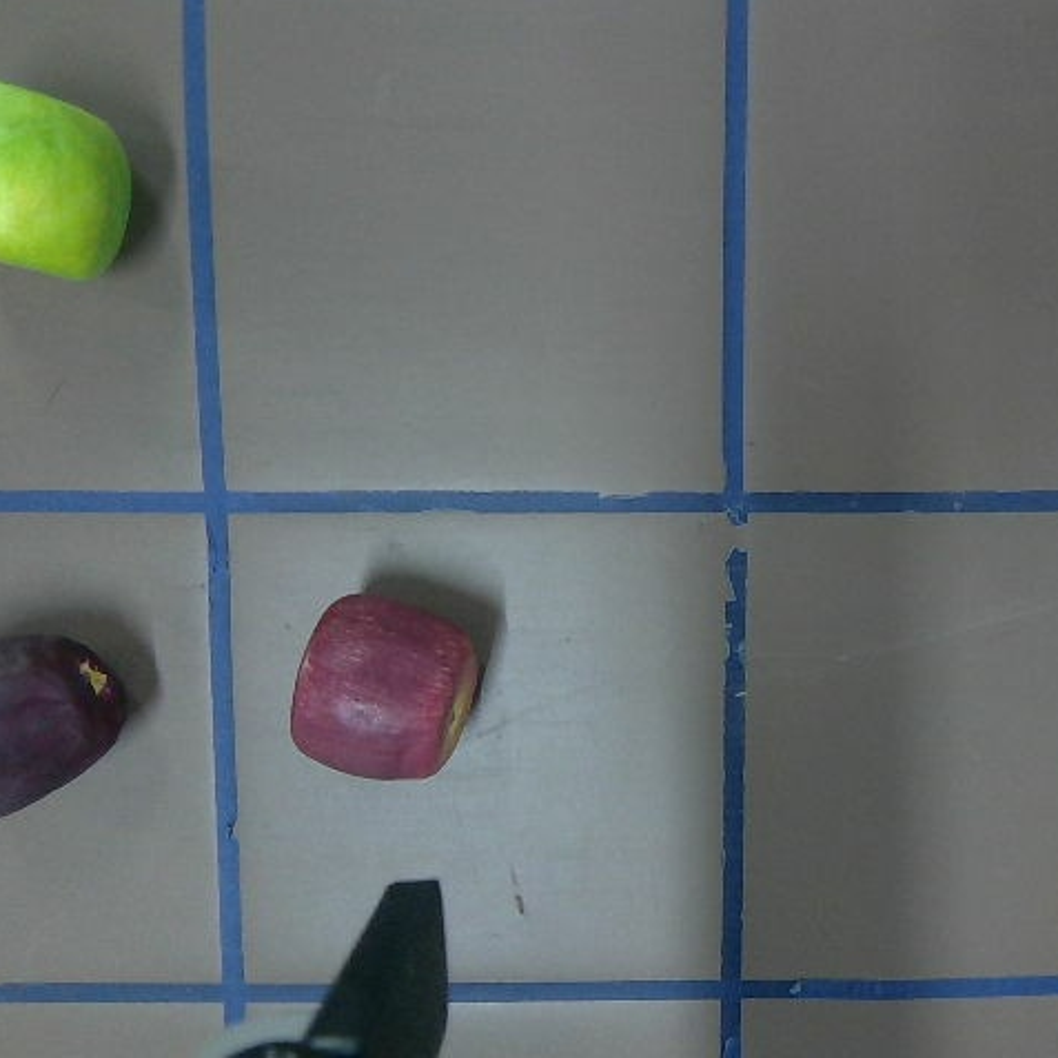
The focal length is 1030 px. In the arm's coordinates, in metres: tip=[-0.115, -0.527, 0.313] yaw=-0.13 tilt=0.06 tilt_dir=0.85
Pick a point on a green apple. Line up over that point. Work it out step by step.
Green apple: pixel (41, 165)
Spot straight below the gripper: (680, 610)
Gap right in the picture: about -0.246 m
Gap up in the picture: about 0.188 m
Picture right, in the arm's axes = (cos(yaw), sin(yaw)) = (cos(-0.13), sin(-0.13)) = (0.992, -0.130)
Picture up, in the arm's axes = (-sin(yaw), cos(yaw)) = (0.130, 0.992)
Move = gap right * picture right + gap up * picture up = -0.246 * (0.992, -0.130) + 0.188 * (0.130, 0.992) = (-0.220, 0.218) m
Goal = tip + move = (-0.115, -0.527) + (-0.220, 0.218) = (-0.335, -0.309) m
Length of the move = sqrt((-0.220)^2 + 0.218^2) = 0.310 m
Lined up before the move (within 0.02 m)? 0.310 >= 0.02, so no
